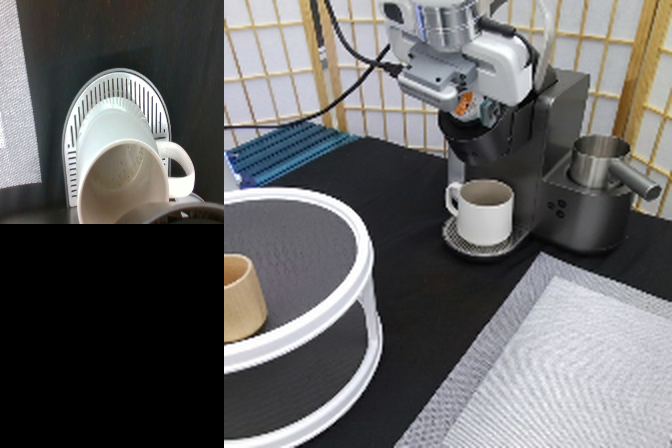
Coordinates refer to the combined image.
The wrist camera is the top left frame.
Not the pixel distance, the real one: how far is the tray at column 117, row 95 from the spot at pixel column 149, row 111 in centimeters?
around 4.7 cm

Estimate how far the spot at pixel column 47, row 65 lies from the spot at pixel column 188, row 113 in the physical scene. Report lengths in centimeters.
around 20.4 cm

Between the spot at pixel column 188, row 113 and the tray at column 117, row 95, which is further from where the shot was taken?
the spot at pixel column 188, row 113

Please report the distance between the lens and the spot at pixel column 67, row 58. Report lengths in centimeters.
around 32.3 cm

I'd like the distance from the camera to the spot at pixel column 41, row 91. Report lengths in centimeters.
around 32.9 cm

